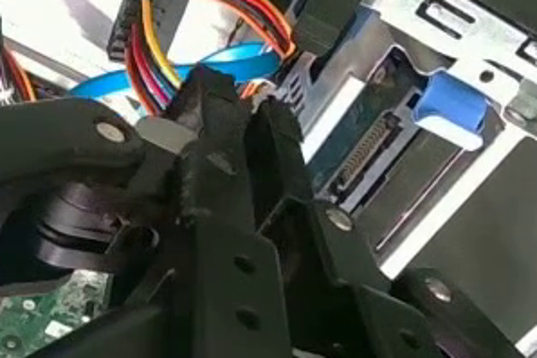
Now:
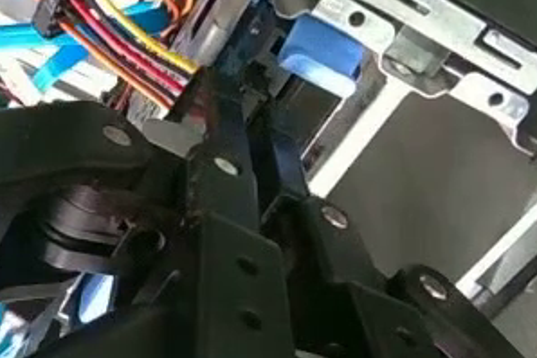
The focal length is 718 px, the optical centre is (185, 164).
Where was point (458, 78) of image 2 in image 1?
out of view
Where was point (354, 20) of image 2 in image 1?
[484, 77]
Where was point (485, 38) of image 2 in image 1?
out of view
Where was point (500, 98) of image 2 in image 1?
out of view
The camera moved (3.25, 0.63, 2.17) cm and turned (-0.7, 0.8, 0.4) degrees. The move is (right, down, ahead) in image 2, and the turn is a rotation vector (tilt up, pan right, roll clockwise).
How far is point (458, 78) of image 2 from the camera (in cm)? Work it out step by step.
Same point in image 1: out of view, so can't triangulate
Depth by eye ≈ 14.9 cm
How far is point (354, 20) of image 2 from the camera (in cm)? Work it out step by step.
Same point in image 1: (484, 77)
Lens distortion: small
With the camera's turn undone = (484, 77) rotated by (0.7, -0.8, -0.4) degrees = (472, 67)
Shift in x = 472 - 354 = 118 px
Pixels from centre = 472 - 185 = 287 px
Depth = (focal length · move right - pixels from centre · move ahead) / shift = (718 · 3.25 - 287 · 2.17) / 118 = (2333.5 - 622.79) / 118 = 1710.71 / 118 = 14.5 cm
